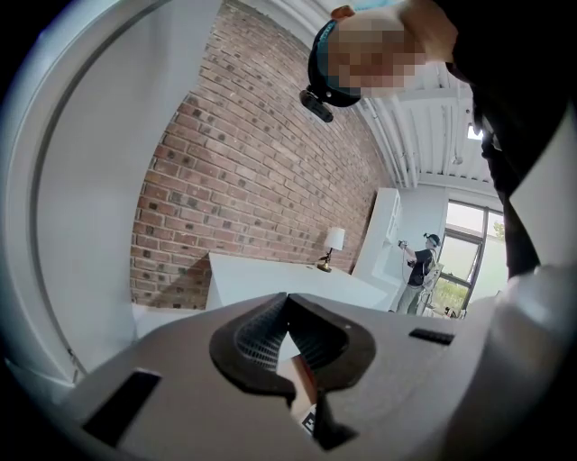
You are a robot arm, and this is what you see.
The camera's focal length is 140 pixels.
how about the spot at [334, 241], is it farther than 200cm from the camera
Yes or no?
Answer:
No
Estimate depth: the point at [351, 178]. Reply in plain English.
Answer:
The z-distance from the camera to the point at [351, 178] is 133.0cm.
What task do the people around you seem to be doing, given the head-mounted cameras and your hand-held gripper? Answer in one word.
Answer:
Recording
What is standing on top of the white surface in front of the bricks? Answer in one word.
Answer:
Lamp
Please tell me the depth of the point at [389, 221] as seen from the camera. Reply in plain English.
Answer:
The range from the camera to the point at [389, 221] is 153.6cm.
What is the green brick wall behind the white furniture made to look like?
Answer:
The brick wall is reddish-brown, not green.
